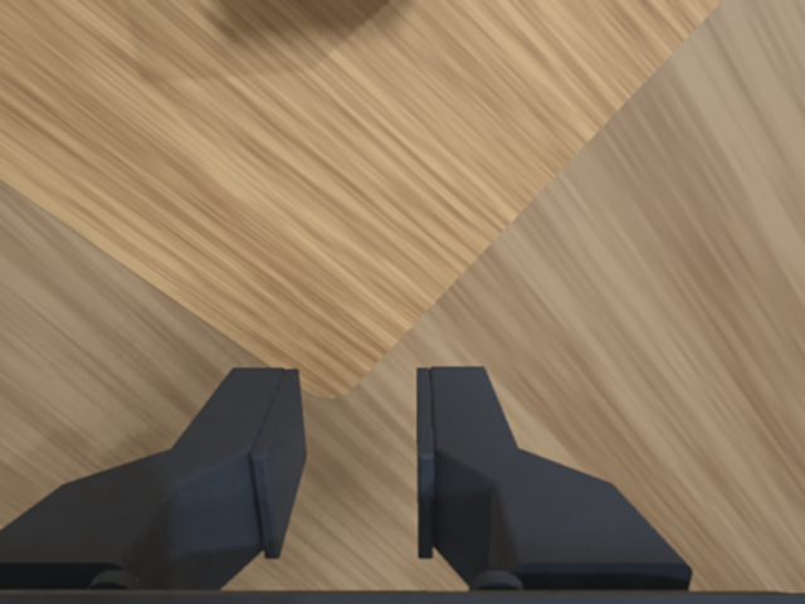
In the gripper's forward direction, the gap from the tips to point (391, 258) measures 13.1 centimetres.
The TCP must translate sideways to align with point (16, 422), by 16.7 centimetres left.
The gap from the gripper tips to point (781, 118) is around 20.5 centimetres.
